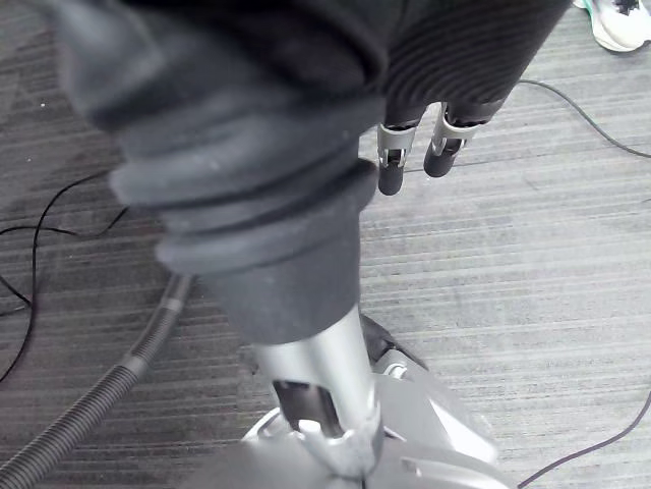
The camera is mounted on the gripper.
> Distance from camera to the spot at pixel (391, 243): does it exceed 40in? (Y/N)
N
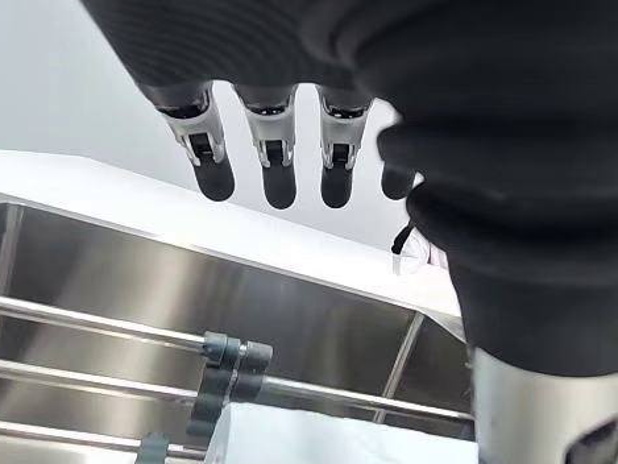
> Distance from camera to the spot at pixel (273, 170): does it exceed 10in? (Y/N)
N
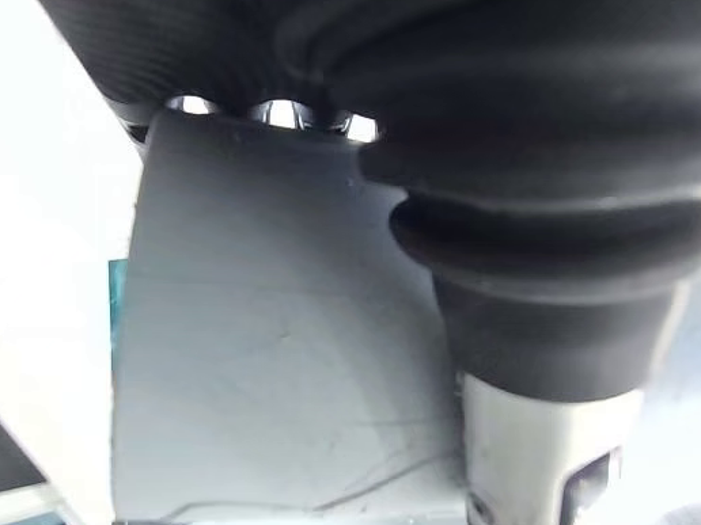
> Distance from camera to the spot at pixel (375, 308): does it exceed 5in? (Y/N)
N
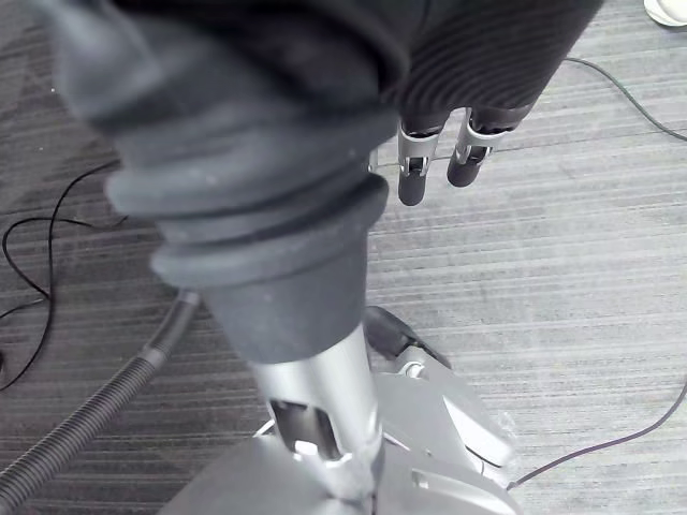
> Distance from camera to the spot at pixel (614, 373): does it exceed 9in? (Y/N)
Y
